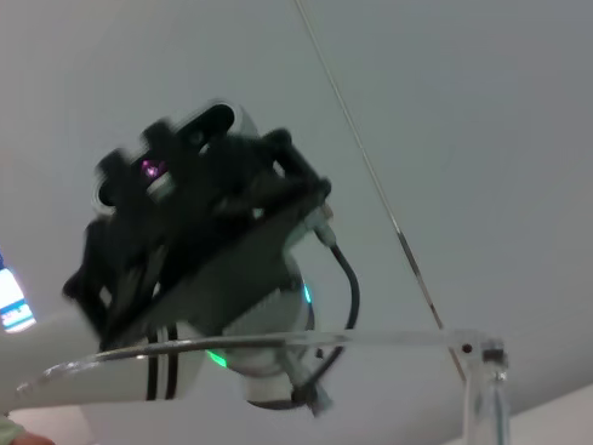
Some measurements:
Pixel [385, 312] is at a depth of 724 mm.
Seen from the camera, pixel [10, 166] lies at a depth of 731 mm.
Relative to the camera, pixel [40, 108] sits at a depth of 718 mm.
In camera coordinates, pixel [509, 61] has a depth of 674 mm.
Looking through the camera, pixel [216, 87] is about 698 mm away.
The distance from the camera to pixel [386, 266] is 716 mm.
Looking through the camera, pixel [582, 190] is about 691 mm away.
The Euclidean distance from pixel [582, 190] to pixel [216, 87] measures 357 mm.
